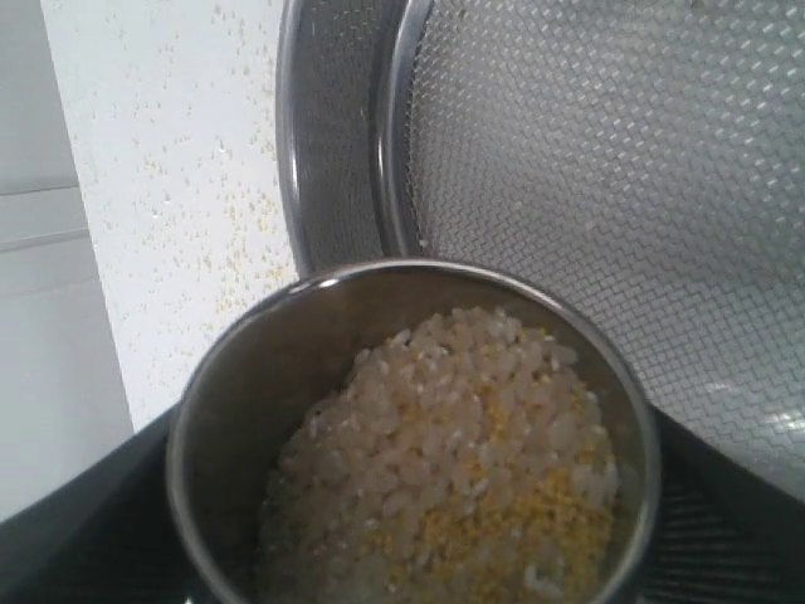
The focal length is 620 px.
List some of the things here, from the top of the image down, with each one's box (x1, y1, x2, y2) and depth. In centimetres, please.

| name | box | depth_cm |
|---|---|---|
| metal mesh sieve | [376, 0, 805, 500] | 15.1 |
| metal bowl | [167, 259, 660, 604] | 10.2 |

